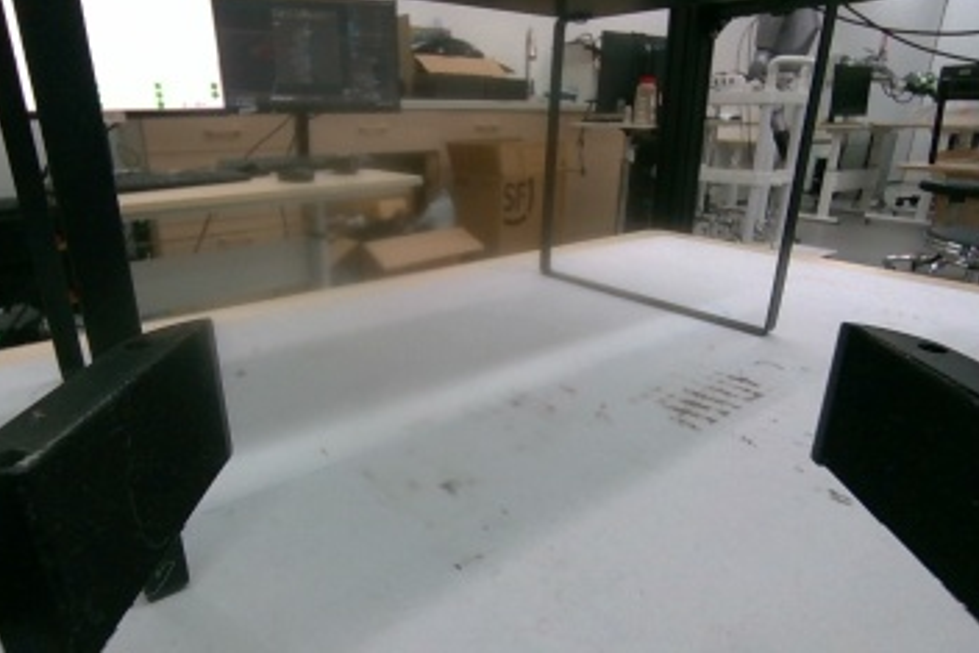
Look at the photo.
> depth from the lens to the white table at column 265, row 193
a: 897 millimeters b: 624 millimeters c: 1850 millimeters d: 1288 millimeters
d
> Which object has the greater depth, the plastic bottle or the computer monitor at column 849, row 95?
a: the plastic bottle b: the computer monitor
b
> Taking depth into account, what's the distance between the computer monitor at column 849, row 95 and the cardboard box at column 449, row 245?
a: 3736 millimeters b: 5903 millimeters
a
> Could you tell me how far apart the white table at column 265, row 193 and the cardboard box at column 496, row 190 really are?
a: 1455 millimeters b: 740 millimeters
a
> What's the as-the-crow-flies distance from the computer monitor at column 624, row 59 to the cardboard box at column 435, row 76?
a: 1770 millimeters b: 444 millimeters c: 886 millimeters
c
